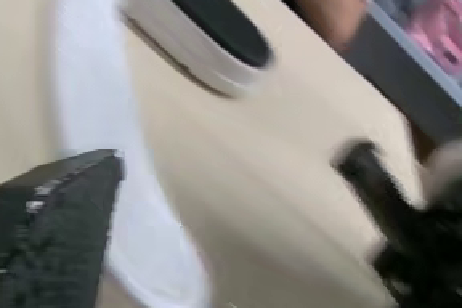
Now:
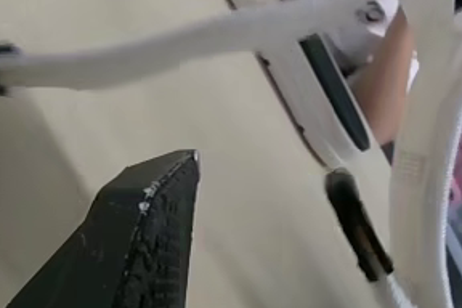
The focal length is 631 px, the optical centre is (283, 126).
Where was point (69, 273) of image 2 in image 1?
on the gripper
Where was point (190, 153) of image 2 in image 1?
on the gripper
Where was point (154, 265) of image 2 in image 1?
on the gripper
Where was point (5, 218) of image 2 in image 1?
out of view
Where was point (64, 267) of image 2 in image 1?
on the gripper
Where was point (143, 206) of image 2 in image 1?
on the gripper
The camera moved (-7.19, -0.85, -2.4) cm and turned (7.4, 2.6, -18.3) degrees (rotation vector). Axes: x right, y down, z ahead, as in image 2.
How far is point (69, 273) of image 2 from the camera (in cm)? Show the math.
In image 1: it moves with the camera, so can't triangulate
Depth ≈ 6.7 cm
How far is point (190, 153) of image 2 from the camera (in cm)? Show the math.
In image 1: it moves with the camera, so can't triangulate
Depth ≈ 10.6 cm
